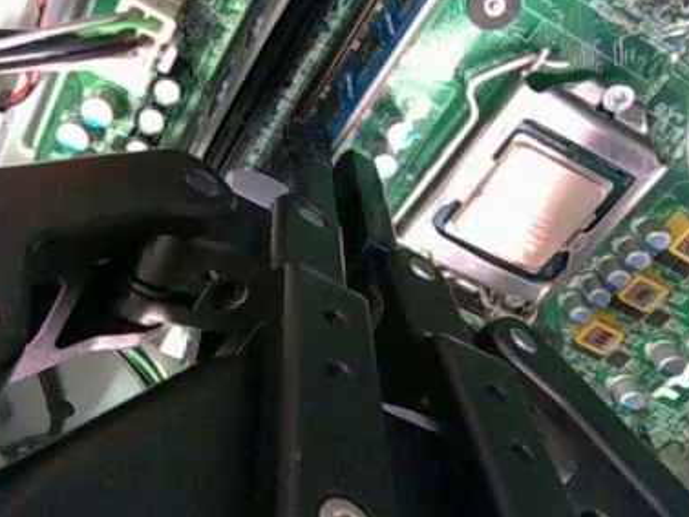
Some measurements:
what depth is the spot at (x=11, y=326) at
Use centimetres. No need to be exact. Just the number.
7
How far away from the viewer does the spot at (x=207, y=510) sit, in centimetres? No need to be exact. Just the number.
7
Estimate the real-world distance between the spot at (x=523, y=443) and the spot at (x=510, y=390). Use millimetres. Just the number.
11
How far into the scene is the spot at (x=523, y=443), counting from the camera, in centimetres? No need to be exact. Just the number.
9
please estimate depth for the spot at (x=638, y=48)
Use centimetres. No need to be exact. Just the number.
17
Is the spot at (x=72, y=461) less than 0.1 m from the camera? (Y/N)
Y.
